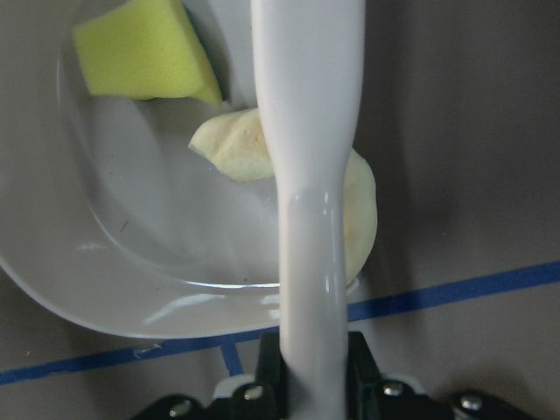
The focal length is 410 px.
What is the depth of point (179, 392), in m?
0.25
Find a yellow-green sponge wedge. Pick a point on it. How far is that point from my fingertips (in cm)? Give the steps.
Where the fingertips would meet: at (312, 357), depth ≈ 16.0 cm
Yellow-green sponge wedge: at (141, 52), depth ≈ 20.3 cm
Forward = object depth - fingertip depth = 20.3 - 16.0 = 4.3 cm
Right of the fingertips ≈ -8.2 cm
Down from the fingertips ≈ -13.7 cm
Straight-line distance = √(forward² + right² + down²) = √(4.3² + (-8.2)² + (-13.7)²) = 16.5 cm
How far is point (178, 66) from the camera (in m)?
0.20
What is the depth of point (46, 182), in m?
0.24
